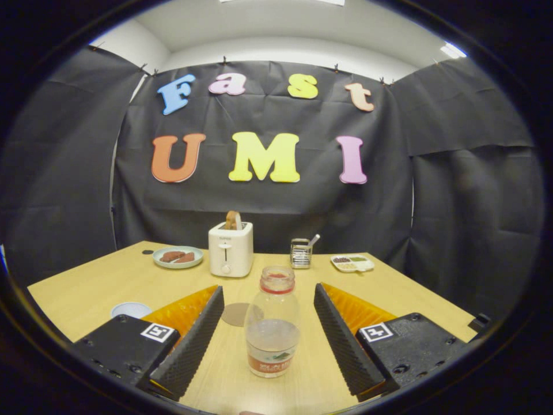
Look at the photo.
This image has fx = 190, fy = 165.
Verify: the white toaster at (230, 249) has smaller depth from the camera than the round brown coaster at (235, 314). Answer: no
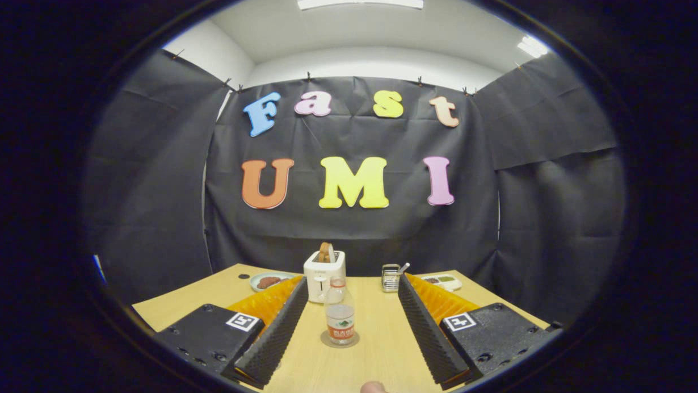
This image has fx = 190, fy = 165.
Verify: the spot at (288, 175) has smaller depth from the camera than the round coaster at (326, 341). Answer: no
